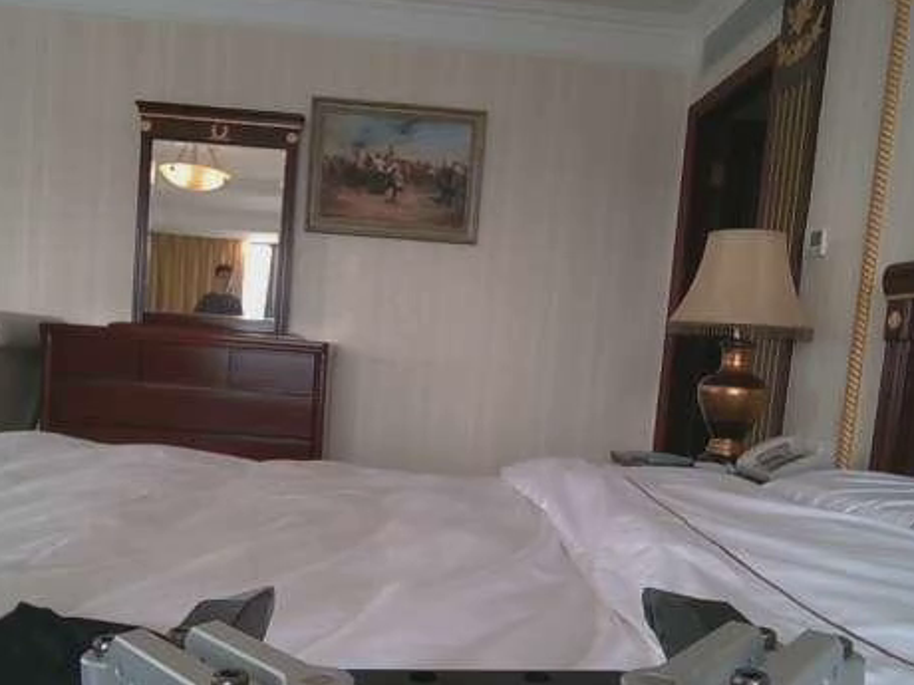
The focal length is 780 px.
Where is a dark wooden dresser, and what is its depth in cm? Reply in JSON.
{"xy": [237, 394], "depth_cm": 320.8}
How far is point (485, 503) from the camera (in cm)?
135.6
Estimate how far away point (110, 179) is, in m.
3.558
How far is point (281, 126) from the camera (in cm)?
350.8
